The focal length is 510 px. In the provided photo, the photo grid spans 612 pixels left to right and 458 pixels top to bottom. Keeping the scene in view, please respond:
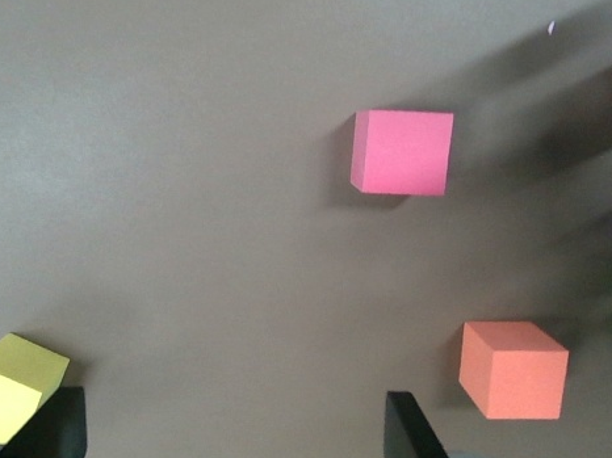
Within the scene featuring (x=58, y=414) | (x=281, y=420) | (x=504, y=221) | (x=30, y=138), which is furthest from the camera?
(x=281, y=420)

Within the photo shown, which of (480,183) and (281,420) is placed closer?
(480,183)

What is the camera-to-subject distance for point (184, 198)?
1.399 ft

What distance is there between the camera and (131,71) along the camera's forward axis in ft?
1.315

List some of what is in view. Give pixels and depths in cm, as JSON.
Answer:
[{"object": "yellow block", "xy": [9, 389], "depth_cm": 39.2}]

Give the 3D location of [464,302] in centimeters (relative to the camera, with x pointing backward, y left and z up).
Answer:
(-46.4, -14.0, -6.5)

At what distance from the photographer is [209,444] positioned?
1.576ft

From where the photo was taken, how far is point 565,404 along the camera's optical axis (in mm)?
494

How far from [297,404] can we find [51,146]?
1.041ft

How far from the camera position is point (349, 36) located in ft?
1.335

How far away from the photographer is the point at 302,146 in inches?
16.69

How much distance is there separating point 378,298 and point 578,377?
0.204 m

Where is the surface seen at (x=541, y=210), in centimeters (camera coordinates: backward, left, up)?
(-45.0, -20.1, 1.6)

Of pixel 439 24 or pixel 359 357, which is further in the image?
pixel 359 357

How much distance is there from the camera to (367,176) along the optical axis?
37.3 cm

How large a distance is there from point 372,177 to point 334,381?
0.673ft

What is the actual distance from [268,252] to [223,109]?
0.127m

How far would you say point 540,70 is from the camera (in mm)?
423
